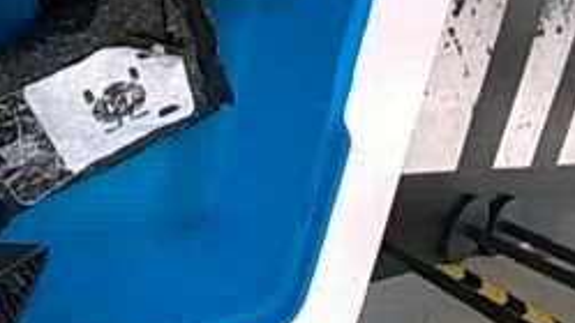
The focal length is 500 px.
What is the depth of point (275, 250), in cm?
28.1
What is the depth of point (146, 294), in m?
0.258
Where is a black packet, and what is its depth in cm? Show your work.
Location: (111, 79)
Edges: (30, 38), (89, 173)
Size in the image = √((89 - 30)² + (173 - 38)²) = 147 px
Real size ≈ 6.4 cm
Distance = focal length × real size / size in the image = 500 × 6.4 / 147 = 21.8 cm
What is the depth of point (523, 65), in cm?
216.9
